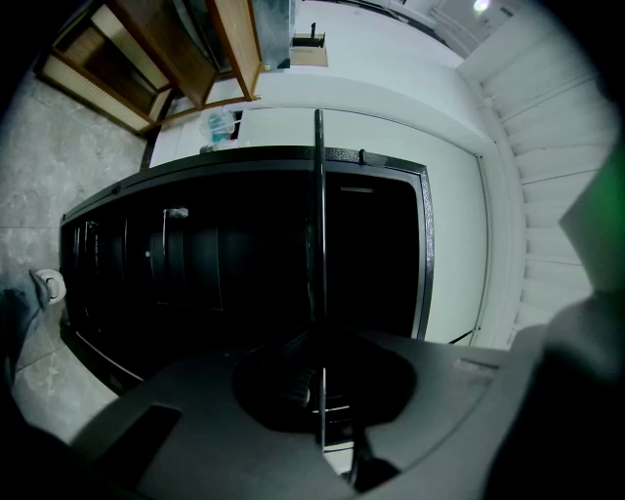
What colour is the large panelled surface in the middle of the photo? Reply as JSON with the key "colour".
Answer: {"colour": "black"}
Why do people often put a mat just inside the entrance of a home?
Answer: It lets people wipe their shoes so less dirt gets carried indoors.
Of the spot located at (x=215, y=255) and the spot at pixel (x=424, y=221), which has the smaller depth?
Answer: spot at pixel (x=424, y=221)
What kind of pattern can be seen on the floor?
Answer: Mottled, stone-like pattern
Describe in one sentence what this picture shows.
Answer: A sideways fisheye view of a room shows a large panelled door-like surface set against a pale wall, with wooden furniture nearby and part of the gripper in the foreground.
